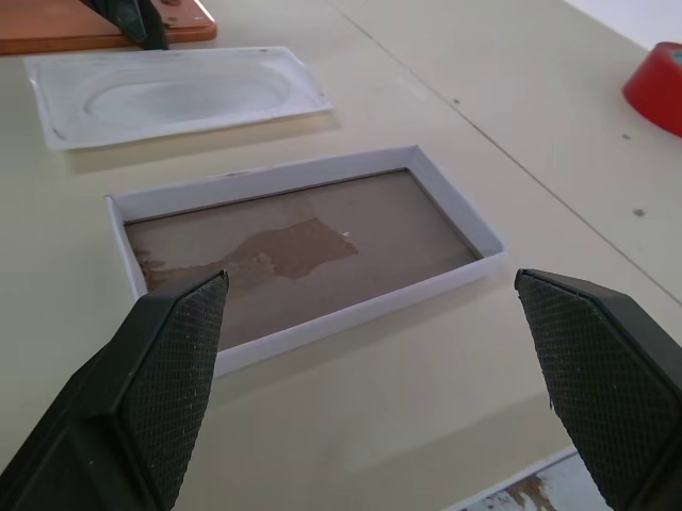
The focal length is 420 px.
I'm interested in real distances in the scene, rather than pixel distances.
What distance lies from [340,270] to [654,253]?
22.5 cm

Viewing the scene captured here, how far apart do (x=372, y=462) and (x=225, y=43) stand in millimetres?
334

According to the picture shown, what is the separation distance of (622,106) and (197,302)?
1.655 ft

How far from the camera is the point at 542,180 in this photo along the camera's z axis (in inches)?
12.29

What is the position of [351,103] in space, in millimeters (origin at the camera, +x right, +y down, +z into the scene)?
(12, -118, 326)

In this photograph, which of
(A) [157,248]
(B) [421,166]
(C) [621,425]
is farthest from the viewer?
(B) [421,166]

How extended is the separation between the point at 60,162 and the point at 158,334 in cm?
21.2

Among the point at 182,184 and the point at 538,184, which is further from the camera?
the point at 538,184

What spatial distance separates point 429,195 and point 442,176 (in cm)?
1.4

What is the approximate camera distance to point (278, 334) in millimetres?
175

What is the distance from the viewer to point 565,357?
8.2 centimetres

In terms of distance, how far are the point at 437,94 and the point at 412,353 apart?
0.26 meters

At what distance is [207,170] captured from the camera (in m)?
0.25

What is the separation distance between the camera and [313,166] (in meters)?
0.25

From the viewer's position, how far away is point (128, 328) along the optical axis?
0.07 meters

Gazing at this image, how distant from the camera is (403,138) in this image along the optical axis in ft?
1.02

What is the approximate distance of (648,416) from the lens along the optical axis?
2.41 inches

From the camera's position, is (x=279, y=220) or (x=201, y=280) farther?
(x=279, y=220)

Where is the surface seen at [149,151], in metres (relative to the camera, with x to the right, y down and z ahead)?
(-0.110, -0.061, 0.248)

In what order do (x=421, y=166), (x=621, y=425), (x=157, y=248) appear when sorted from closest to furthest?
(x=621, y=425) → (x=157, y=248) → (x=421, y=166)

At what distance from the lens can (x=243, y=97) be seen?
302 mm

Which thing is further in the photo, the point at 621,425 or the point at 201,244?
the point at 201,244

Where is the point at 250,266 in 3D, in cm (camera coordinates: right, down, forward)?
(-4.2, 0.6, 20.9)
